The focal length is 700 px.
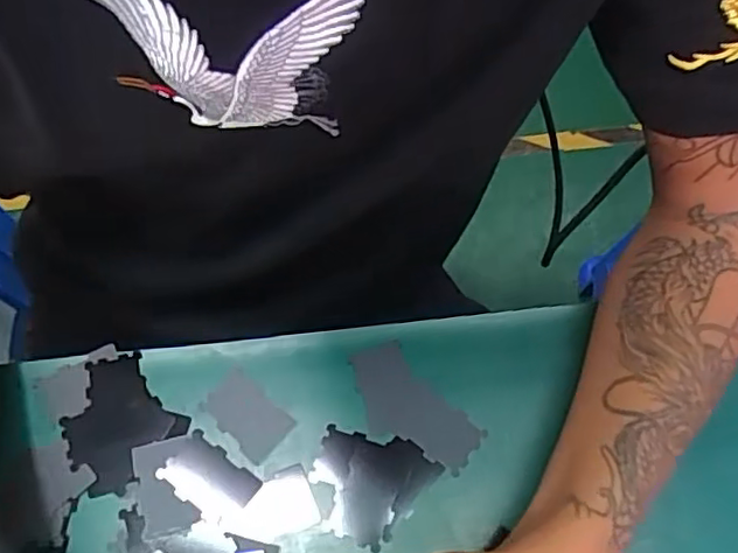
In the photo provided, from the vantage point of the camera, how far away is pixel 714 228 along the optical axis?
14.07 inches

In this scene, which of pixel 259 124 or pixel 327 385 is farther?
pixel 327 385

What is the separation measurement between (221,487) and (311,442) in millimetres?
56

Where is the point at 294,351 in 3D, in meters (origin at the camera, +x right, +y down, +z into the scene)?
(-0.046, 0.046, 0.433)

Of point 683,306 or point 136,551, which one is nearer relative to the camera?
point 683,306

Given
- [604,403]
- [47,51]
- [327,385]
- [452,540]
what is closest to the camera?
[47,51]

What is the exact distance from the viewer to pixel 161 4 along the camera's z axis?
25.7 cm

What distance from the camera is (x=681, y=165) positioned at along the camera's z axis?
0.349m

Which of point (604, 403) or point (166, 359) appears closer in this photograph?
point (604, 403)

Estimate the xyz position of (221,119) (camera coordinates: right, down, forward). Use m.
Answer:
(-0.064, -0.068, 0.305)

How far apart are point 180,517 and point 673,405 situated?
268 mm

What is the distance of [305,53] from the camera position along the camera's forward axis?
0.281 m

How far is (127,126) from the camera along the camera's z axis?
0.316 metres

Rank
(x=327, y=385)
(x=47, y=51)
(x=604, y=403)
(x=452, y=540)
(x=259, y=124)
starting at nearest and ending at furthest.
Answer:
(x=47, y=51)
(x=259, y=124)
(x=604, y=403)
(x=452, y=540)
(x=327, y=385)

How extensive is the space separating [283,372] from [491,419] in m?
0.128

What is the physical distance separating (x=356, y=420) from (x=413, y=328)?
67 millimetres

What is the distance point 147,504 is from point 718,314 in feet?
1.060

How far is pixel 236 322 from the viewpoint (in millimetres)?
552

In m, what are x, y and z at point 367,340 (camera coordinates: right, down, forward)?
(-0.001, 0.039, 0.433)

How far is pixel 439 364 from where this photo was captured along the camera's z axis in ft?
1.388

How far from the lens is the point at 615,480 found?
1.012 ft

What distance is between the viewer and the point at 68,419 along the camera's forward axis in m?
0.420

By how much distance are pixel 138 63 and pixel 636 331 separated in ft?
0.859
